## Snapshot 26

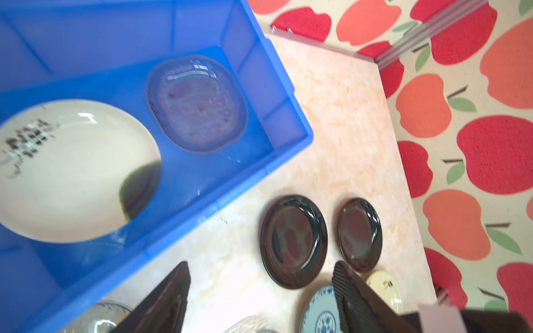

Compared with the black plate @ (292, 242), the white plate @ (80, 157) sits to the left in the photo.
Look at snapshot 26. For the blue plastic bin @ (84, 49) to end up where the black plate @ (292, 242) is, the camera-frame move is 10.4 in right, 10.3 in down and 5.1 in forward.
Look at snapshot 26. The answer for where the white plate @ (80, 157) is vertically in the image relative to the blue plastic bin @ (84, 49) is down.
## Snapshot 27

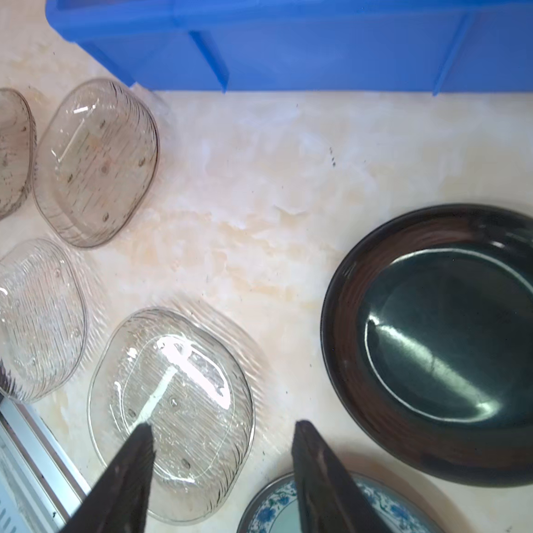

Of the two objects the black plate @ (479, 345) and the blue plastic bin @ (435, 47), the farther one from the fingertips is the blue plastic bin.
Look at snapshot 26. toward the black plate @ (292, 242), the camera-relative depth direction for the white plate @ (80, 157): farther
